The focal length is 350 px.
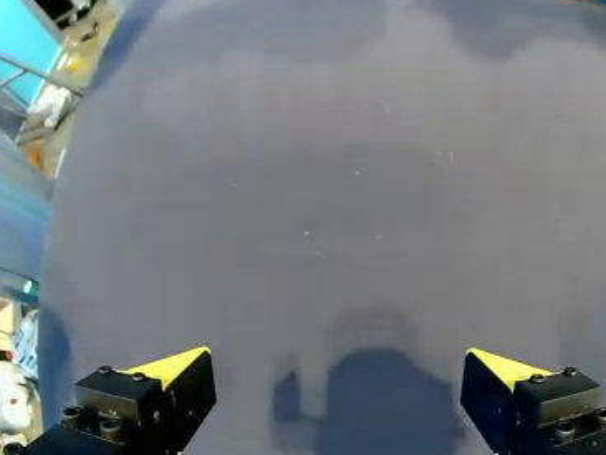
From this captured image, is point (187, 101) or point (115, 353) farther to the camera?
point (187, 101)

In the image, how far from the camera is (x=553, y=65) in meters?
0.271

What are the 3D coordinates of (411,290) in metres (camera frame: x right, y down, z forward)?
(0.077, 0.045, 0.237)

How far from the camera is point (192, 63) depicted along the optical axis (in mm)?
359

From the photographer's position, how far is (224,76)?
1.115 feet

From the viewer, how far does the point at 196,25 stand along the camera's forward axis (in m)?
0.386

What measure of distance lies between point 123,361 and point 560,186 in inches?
16.04

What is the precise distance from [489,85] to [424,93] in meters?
0.067

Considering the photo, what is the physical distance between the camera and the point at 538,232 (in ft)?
0.748

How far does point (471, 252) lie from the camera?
236 mm

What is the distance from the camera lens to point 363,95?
0.974 feet

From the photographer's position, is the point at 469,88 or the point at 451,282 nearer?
the point at 451,282

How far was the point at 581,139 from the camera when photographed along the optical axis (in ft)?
0.791

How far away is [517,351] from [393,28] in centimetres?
33.0

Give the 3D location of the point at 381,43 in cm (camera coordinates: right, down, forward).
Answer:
(7.6, -18.8, 31.5)

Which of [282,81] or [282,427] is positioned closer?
[282,427]

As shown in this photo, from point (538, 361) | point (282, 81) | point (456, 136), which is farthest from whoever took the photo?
point (282, 81)

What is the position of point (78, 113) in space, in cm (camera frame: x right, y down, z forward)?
(-30.8, -15.2, 38.4)

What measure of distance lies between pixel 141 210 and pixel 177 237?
54 millimetres

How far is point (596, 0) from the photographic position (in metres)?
0.291

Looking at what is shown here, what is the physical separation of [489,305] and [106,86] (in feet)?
1.625

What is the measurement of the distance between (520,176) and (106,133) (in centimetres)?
43.1

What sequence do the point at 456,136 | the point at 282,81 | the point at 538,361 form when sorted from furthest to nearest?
the point at 282,81, the point at 456,136, the point at 538,361
